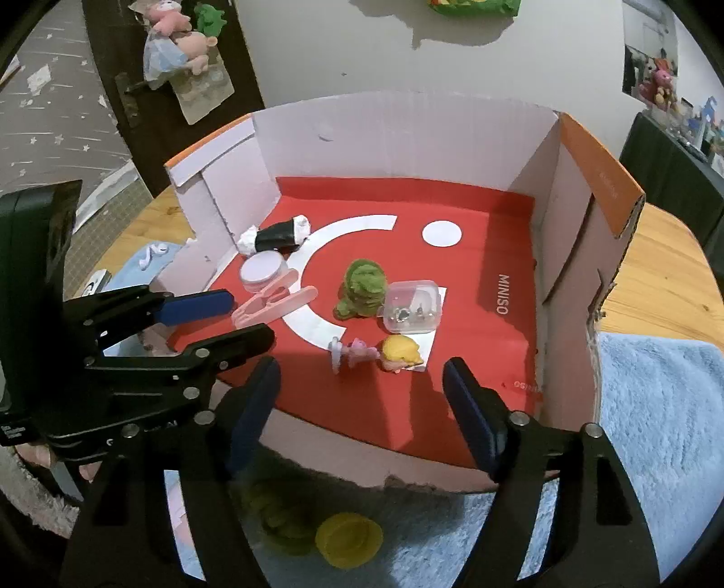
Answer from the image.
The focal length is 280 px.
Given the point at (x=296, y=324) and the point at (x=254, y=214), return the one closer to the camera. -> the point at (x=296, y=324)
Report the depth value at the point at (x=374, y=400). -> 141 mm
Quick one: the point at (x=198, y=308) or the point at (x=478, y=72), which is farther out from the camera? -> the point at (x=478, y=72)
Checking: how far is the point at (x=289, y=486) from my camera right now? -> 111 mm
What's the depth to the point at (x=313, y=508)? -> 104 mm
